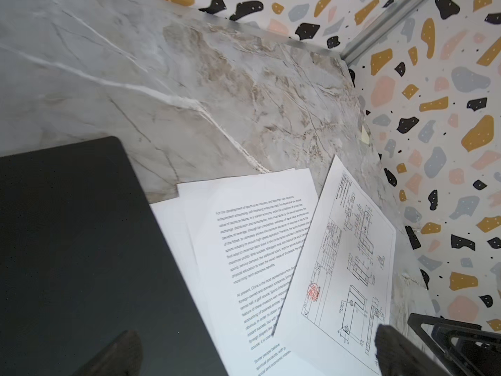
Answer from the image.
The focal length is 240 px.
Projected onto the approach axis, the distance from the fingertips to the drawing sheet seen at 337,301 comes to 177 millimetres.
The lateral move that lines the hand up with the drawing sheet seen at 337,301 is 114 millimetres right.
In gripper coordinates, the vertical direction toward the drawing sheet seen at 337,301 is down.
